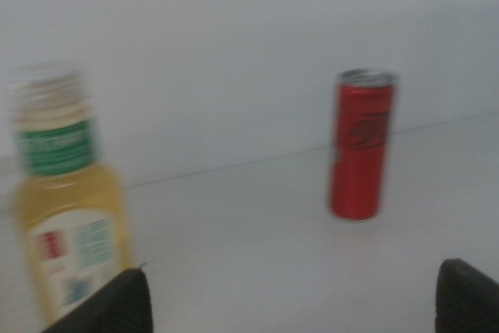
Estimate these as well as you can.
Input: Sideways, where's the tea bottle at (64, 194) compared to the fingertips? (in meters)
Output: It's 0.128 meters left.
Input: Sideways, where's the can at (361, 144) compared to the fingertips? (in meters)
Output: It's 0.075 meters right.
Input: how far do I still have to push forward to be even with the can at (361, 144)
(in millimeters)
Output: 319 millimeters ahead.
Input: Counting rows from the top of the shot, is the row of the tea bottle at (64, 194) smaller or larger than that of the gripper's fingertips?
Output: The row number is smaller for the tea bottle at (64, 194).
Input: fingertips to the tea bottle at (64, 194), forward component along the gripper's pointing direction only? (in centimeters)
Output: 15.3 centimeters ahead.
